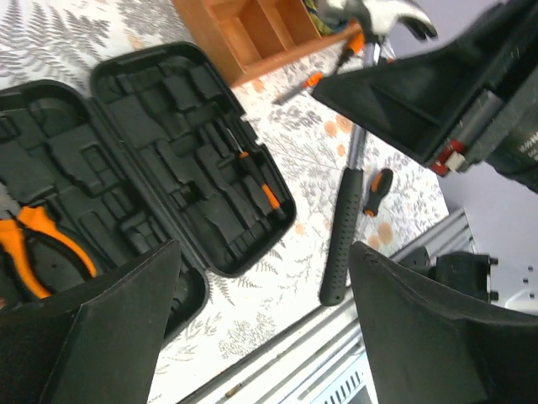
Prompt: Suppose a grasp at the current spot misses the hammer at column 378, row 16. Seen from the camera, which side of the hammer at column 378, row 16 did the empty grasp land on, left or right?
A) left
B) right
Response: A)

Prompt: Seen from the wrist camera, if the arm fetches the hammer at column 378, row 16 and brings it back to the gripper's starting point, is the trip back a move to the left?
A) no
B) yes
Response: B)

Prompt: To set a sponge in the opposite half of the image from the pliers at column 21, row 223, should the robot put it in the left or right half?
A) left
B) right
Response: B)

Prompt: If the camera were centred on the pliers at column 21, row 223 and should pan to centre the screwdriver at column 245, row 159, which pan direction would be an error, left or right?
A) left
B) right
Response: A)

